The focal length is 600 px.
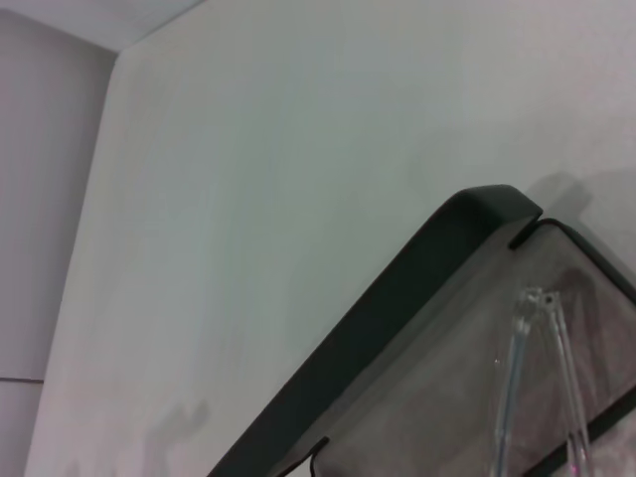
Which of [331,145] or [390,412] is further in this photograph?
[331,145]

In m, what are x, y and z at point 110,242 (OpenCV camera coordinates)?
(-0.199, 0.003, 0.564)

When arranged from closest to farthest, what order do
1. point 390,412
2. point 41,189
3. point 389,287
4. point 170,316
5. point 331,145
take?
point 389,287 < point 390,412 < point 331,145 < point 170,316 < point 41,189

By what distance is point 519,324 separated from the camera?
0.230 metres

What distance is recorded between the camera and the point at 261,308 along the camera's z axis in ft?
1.189

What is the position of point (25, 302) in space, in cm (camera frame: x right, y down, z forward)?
(-30.7, 6.4, 62.3)

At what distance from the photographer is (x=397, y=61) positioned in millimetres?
322

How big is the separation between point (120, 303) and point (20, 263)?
0.557 feet

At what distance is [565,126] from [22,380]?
0.598m

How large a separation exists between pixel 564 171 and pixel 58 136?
1.774 ft

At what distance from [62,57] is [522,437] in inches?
22.90

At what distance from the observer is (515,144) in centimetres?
25.3

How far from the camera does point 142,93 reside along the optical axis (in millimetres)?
582

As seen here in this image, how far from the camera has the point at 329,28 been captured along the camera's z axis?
37.6cm

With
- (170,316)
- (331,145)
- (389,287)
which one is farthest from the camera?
(170,316)

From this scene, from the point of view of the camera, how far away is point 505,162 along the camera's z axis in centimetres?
25.5

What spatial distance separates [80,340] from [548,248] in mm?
472

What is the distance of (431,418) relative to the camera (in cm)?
25.2

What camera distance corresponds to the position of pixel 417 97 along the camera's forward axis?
11.96 inches

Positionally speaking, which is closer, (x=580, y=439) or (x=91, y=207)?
(x=580, y=439)

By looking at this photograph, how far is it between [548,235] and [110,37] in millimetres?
508

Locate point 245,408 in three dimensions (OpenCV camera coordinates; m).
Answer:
(-0.046, 0.099, 0.353)

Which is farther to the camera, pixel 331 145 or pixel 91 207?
pixel 91 207
